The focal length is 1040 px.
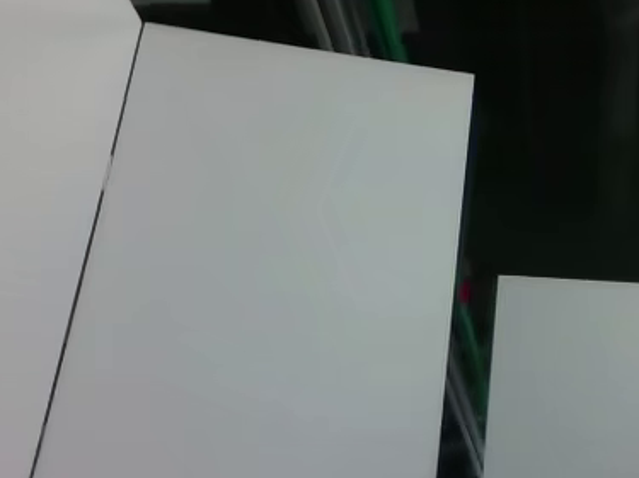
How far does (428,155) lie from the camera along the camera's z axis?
117.6cm

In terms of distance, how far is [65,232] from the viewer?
1.067 m

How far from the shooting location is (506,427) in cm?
155.1

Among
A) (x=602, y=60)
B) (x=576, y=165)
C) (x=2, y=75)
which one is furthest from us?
(x=576, y=165)

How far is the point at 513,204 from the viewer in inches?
202.15

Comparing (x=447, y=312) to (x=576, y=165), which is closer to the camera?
(x=447, y=312)

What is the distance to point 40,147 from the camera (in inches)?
40.28

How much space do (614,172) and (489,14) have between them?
117.8 centimetres

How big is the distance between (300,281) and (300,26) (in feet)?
7.589

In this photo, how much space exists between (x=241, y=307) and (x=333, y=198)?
6.42 inches

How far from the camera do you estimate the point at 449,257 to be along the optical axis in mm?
1119

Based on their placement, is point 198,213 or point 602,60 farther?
point 602,60

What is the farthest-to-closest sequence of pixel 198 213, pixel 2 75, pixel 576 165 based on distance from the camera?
pixel 576 165 → pixel 198 213 → pixel 2 75

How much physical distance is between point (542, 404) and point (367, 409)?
1.969ft

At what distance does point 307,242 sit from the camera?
112.5 centimetres

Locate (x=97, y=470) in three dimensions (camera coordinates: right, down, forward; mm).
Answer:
(-216, 227, 1014)

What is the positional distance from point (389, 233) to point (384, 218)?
0.019 m

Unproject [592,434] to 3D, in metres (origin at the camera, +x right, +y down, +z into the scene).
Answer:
(0.408, 0.293, 1.530)

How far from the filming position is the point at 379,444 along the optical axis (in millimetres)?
1028

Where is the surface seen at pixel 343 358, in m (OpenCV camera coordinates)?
(0.025, 0.124, 1.068)

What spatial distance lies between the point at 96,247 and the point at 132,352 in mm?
126

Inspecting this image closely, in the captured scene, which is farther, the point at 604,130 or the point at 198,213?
the point at 604,130

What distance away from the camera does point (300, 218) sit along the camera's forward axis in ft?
3.729
